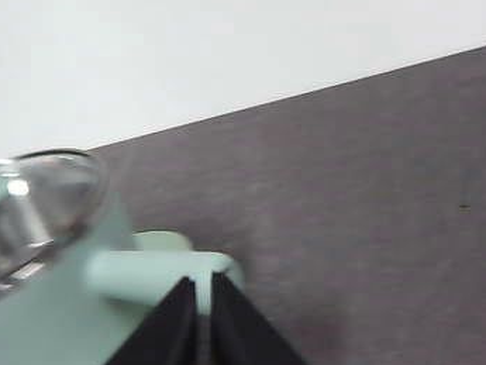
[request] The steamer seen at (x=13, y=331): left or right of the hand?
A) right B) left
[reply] B
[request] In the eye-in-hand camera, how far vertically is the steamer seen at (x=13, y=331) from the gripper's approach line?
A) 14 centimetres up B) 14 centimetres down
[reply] B
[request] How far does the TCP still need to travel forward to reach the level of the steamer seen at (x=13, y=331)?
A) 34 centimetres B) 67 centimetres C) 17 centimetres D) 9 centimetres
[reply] C
